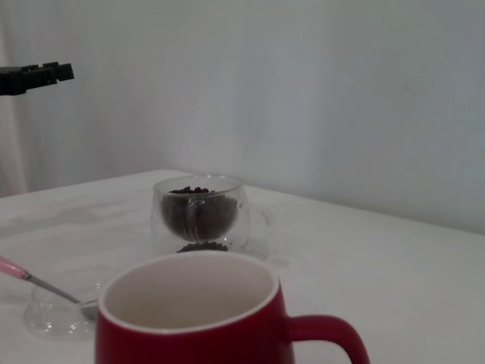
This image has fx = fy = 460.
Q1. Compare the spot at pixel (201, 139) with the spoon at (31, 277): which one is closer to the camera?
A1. the spoon at (31, 277)

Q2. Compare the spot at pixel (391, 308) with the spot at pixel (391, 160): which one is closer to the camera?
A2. the spot at pixel (391, 308)

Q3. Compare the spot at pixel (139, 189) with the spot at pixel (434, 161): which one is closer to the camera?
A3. the spot at pixel (434, 161)

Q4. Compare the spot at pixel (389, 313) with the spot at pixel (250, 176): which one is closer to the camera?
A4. the spot at pixel (389, 313)

